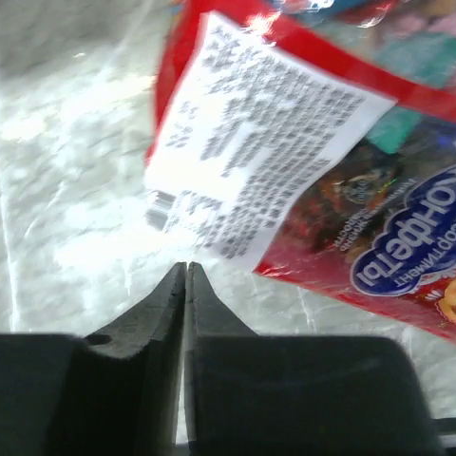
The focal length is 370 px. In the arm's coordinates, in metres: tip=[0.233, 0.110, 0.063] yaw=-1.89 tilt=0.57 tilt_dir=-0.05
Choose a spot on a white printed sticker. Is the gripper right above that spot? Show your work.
White printed sticker: pixel (267, 94)
Spot straight below the gripper: (209, 226)
Error right in the picture: about 0.028 m
Error up in the picture: about 0.067 m
Picture right, in the arm's axes = (cos(yaw), sin(yaw)) = (cos(-1.89), sin(-1.89)) = (-0.314, -0.949)
Picture up, in the arm's axes = (-sin(yaw), cos(yaw)) = (0.949, -0.314)
Move = error right * picture right + error up * picture up = 0.028 * (-0.314, -0.949) + 0.067 * (0.949, -0.314) = (0.055, -0.048) m
Target = tip + move = (0.233, 0.110) + (0.055, -0.048) = (0.288, 0.062) m
Distance to move = sqrt(0.055^2 + (-0.048)^2) = 0.073 m
Lined up (within 0.02 m)? 0.073 >= 0.02, so no
